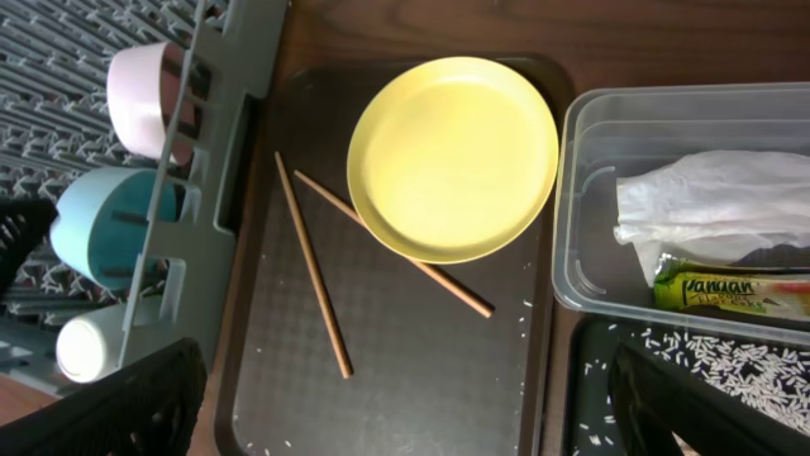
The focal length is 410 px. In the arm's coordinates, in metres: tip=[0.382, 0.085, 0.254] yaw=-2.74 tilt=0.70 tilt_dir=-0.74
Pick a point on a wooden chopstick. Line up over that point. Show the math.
Wooden chopstick: pixel (482, 308)
Where the gripper would land: (507, 328)
Gap right in the image: about -0.019 m
Gap up in the image: about 0.016 m
Image right, in the arm's axes = (cos(yaw), sin(yaw)) = (cos(-2.74), sin(-2.74)) = (-0.920, -0.391)
Image up, in the arm's axes = (-sin(yaw), cos(yaw)) = (0.391, -0.920)
Move = gap right * image right + gap up * image up = -0.019 * (-0.920, -0.391) + 0.016 * (0.391, -0.920) = (0.024, -0.007) m
New position = tip + move = (0.382, 0.085) + (0.024, -0.007) = (0.406, 0.078) m
Distance to move = sqrt(0.024^2 + (-0.007)^2) = 0.025 m
Already lined up (within 0.02 m)? 0.025 >= 0.02, so no
